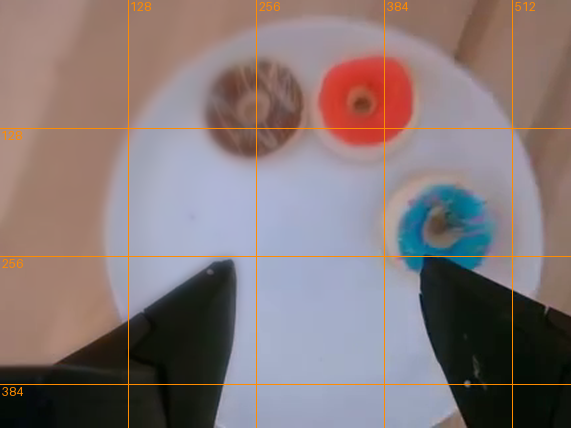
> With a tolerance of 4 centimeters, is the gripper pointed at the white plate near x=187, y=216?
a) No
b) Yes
a
